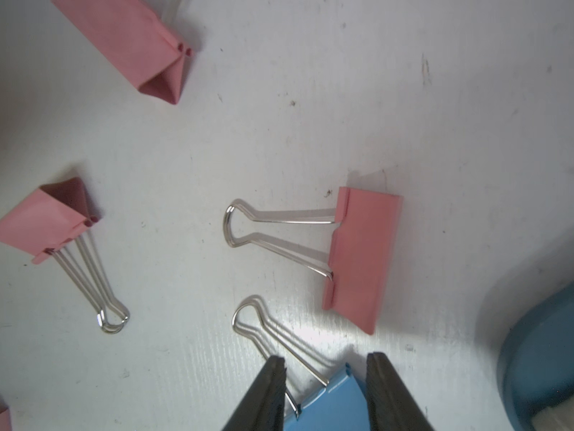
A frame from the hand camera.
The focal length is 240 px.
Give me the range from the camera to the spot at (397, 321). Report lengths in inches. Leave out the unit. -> 4.0
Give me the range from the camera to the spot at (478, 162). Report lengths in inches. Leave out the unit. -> 3.4
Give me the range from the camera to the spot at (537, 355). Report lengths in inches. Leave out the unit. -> 3.3
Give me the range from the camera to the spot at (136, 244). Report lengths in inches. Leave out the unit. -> 5.3
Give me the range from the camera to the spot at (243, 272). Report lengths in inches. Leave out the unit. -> 4.7
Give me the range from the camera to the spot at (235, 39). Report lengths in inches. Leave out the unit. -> 4.2
